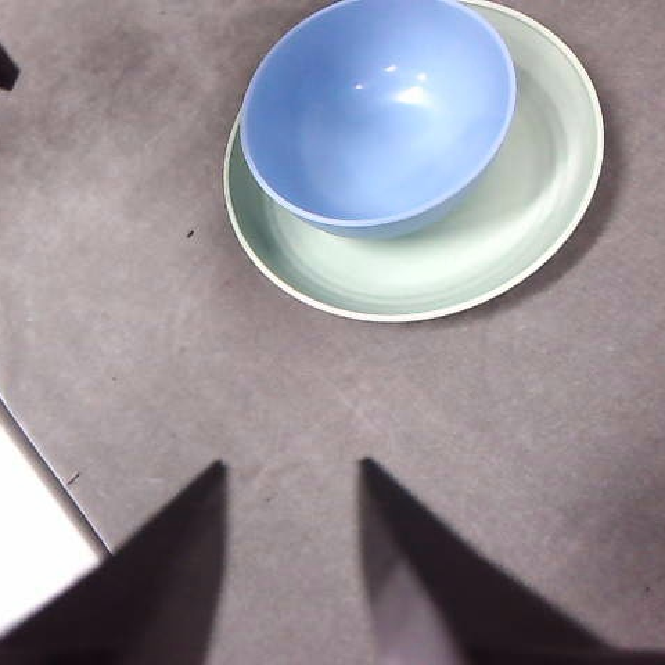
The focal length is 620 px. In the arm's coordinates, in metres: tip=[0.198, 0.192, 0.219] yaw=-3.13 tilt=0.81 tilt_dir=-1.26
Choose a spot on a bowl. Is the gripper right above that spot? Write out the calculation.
Bowl: pixel (378, 107)
Going straight down, the gripper lands at: (411, 547)
Error right in the picture ~ 0.001 m
Error up in the picture ~ 0.241 m
Picture right, in the arm's axes = (cos(yaw), sin(yaw)) = (cos(-3.13), sin(-3.13)) = (-1.000, -0.012)
Picture up, in the arm's axes = (-sin(yaw), cos(yaw)) = (0.012, -1.000)
Move = error right * picture right + error up * picture up = 0.001 * (-1.000, -0.012) + 0.241 * (0.012, -1.000) = (0.002, -0.241) m
Target = tip + move = (0.198, 0.192) + (0.002, -0.241) = (0.200, -0.049) m
Distance to move = sqrt(0.002**2 + (-0.241)**2) = 0.241 m
Lined up (within 0.02 m)? 0.241 >= 0.02, so no
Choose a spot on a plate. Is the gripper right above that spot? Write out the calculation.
Plate: pixel (439, 270)
Going straight down, the gripper lands at: (411, 547)
Error right in the picture ~ 0.026 m
Error up in the picture ~ 0.138 m
Picture right, in the arm's axes = (cos(yaw), sin(yaw)) = (cos(-3.13), sin(-3.13)) = (-1.000, -0.012)
Picture up, in the arm's axes = (-sin(yaw), cos(yaw)) = (0.012, -1.000)
Move = error right * picture right + error up * picture up = 0.026 * (-1.000, -0.012) + 0.138 * (0.012, -1.000) = (-0.024, -0.138) m
Target = tip + move = (0.198, 0.192) + (-0.024, -0.138) = (0.174, 0.054) m
Distance to move = sqrt((-0.024)**2 + (-0.138)**2) = 0.140 m
Lined up (within 0.02 m)? 0.140 >= 0.02, so no
